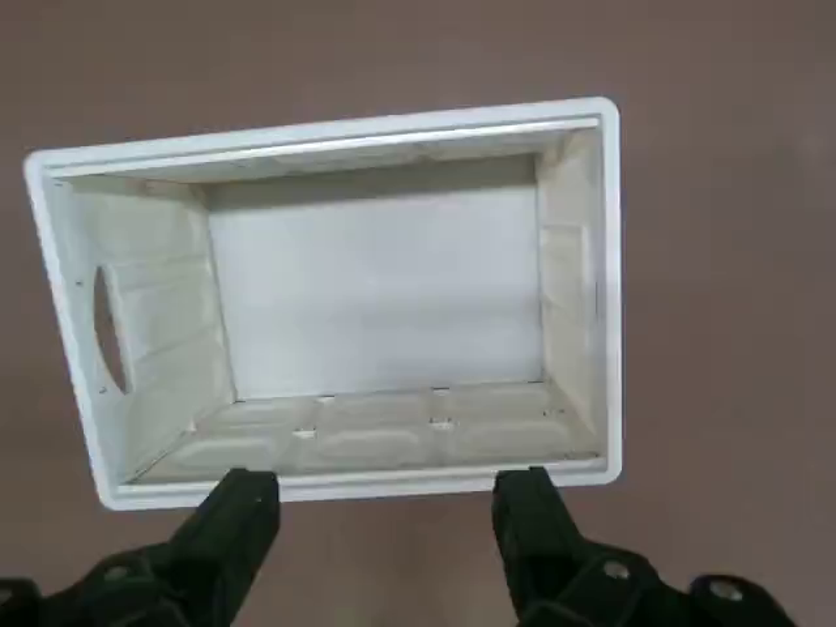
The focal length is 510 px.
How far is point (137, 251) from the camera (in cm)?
44.7
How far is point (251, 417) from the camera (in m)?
0.534
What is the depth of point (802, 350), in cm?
58.2
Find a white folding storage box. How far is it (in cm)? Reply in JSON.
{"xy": [358, 307], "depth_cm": 56.3}
